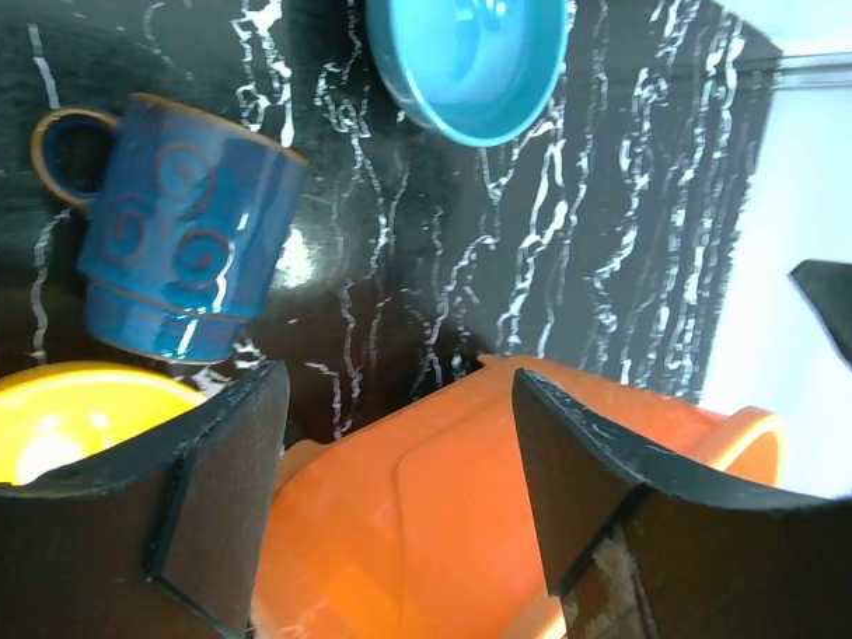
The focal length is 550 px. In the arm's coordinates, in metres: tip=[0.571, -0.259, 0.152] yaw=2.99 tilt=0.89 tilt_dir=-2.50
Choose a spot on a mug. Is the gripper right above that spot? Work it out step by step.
Mug: pixel (191, 210)
Spot straight below the gripper: (270, 315)
Offset right in the image ≈ -0.029 m
Offset up in the image ≈ 0.041 m
Image right, in the arm's axes = (cos(yaw), sin(yaw)) = (cos(2.99), sin(2.99)) = (-0.989, 0.151)
Image up, in the arm's axes = (-sin(yaw), cos(yaw)) = (-0.151, -0.989)
Move = offset right × image right + offset up × image up = -0.029 × (-0.989, 0.151) + 0.041 × (-0.151, -0.989) = (0.022, -0.045) m
Target = tip + move = (0.571, -0.259) + (0.022, -0.045) = (0.593, -0.304) m
Distance to move = √(0.022² + (-0.045)²) = 0.050 m
Lined up (within 0.02 m)? 0.050 ≥ 0.02, so no
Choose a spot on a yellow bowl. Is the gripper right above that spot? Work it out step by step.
Yellow bowl: pixel (45, 418)
Spot straight below the gripper: (270, 315)
Offset right in the image ≈ -0.075 m
Offset up in the image ≈ -0.022 m
Image right, in the arm's axes = (cos(yaw), sin(yaw)) = (cos(2.99), sin(2.99)) = (-0.989, 0.151)
Image up, in the arm's axes = (-sin(yaw), cos(yaw)) = (-0.151, -0.989)
Move = offset right × image right + offset up × image up = -0.075 × (-0.989, 0.151) + (-0.022) × (-0.151, -0.989) = (0.077, 0.010) m
Target = tip + move = (0.571, -0.259) + (0.077, 0.010) = (0.648, -0.249) m
Distance to move = √(0.077² + 0.010²) = 0.078 m
Lined up (within 0.02 m)? 0.078 ≥ 0.02, so no
